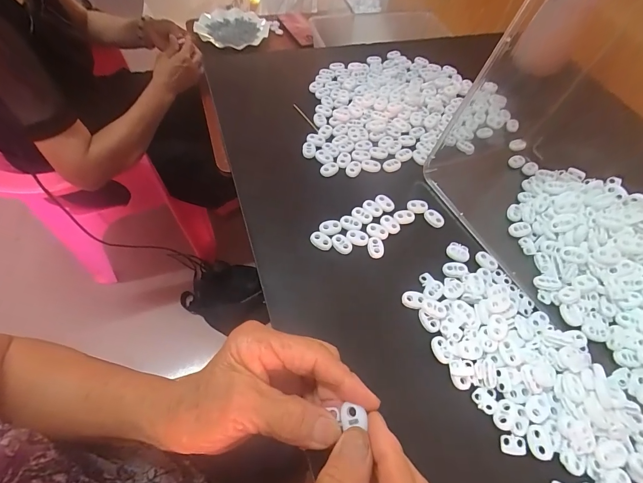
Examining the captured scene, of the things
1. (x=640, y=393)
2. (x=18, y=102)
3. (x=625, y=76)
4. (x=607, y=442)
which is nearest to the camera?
(x=607, y=442)

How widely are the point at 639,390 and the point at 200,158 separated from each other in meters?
0.86

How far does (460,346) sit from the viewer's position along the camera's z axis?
27.6 cm

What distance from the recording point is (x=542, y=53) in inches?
19.92

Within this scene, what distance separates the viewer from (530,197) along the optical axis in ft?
1.21

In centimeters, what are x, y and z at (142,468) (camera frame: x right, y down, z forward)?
(-15.0, 19.0, 27.9)

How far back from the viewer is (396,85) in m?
0.46

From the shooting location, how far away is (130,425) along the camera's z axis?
21.2cm

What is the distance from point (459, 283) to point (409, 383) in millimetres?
101

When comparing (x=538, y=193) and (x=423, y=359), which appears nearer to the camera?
(x=423, y=359)

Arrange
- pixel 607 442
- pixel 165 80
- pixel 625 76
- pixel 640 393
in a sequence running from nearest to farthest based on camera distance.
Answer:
pixel 607 442
pixel 640 393
pixel 625 76
pixel 165 80

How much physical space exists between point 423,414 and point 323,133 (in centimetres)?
31.1

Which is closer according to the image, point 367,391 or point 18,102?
point 367,391

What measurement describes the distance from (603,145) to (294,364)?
0.41 metres

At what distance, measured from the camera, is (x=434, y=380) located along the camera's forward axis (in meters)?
0.28

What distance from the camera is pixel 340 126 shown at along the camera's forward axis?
410mm

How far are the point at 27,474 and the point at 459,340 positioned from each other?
0.30 meters

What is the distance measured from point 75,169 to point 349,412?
26.18 inches

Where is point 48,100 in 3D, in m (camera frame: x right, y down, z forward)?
(-0.465, -0.240, 0.567)

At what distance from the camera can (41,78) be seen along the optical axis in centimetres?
55.7

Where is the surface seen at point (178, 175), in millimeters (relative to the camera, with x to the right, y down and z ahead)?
(-392, -181, 910)

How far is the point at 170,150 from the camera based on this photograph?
0.84 metres

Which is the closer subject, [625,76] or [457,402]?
[457,402]
